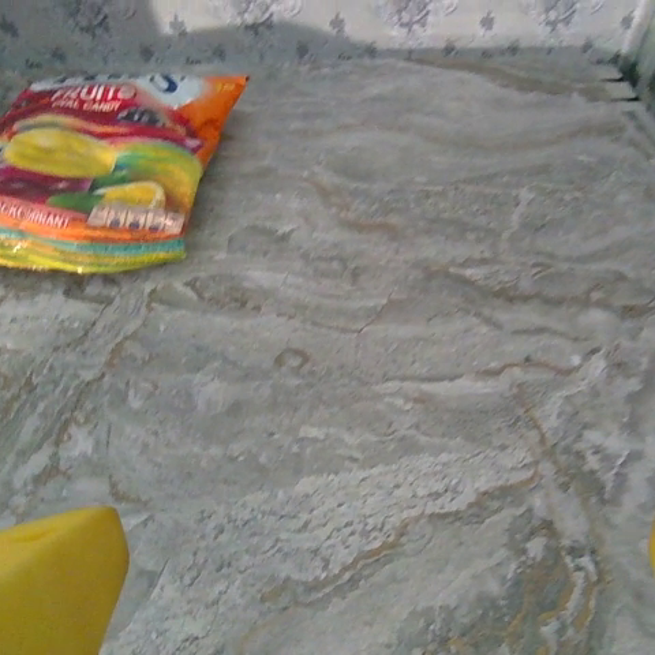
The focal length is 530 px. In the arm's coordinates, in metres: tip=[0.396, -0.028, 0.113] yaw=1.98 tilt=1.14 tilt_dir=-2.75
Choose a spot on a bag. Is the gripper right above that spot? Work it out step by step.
Bag: pixel (79, 183)
Where the gripper would land: (379, 637)
Offset right in the image ≈ -0.141 m
Offset up in the image ≈ 0.180 m
Image right, in the arm's axes = (cos(yaw), sin(yaw)) = (cos(1.98), sin(1.98)) = (-0.398, 0.917)
Image up, in the arm's axes = (-sin(yaw), cos(yaw)) = (-0.917, -0.398)
Move = offset right × image right + offset up × image up = -0.141 × (-0.398, 0.917) + 0.180 × (-0.917, -0.398) = (-0.109, -0.201) m
New position = tip + move = (0.396, -0.028) + (-0.109, -0.201) = (0.287, -0.229) m
Distance to move = √((-0.109)² + (-0.201)²) = 0.229 m
Lined up (within 0.02 m)? 0.229 ≥ 0.02, so no
